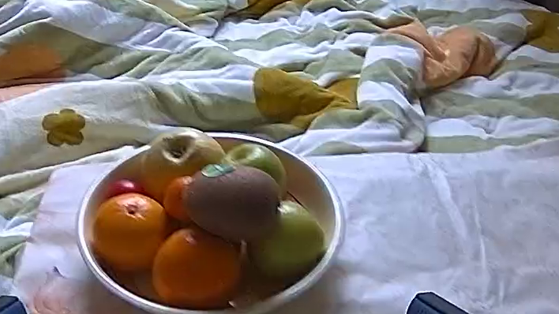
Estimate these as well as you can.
Is the tangerine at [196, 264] narrow enough to fit in the gripper, which opens to 1.5 inches?
Answer: no
Compared to the tangerine, does the green apple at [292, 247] lie to the left or the right in this wrist-camera image?
Answer: right
Is the width of the green apple smaller than 3 inches?
Answer: yes
